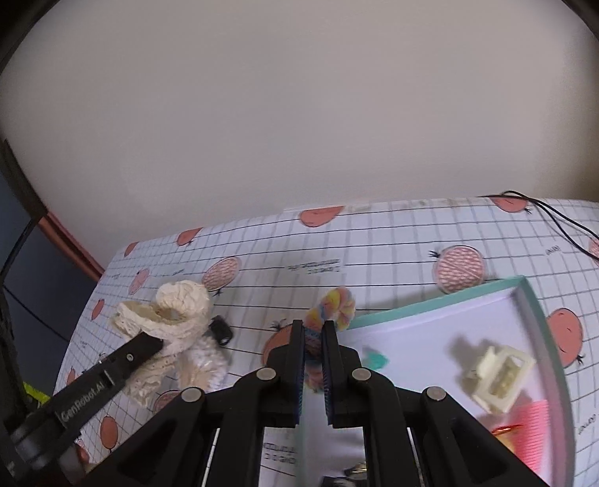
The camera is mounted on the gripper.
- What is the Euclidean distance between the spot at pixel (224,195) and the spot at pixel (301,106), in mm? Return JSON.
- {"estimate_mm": 243}
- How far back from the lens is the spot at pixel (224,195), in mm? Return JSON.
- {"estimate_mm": 477}
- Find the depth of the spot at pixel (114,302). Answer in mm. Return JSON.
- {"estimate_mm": 446}
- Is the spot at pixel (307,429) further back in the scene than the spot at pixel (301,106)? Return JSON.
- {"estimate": false}
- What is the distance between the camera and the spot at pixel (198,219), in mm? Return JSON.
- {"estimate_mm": 545}
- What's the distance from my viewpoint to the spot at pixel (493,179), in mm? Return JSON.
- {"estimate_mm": 297}
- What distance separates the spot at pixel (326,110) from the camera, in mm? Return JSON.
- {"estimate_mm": 321}
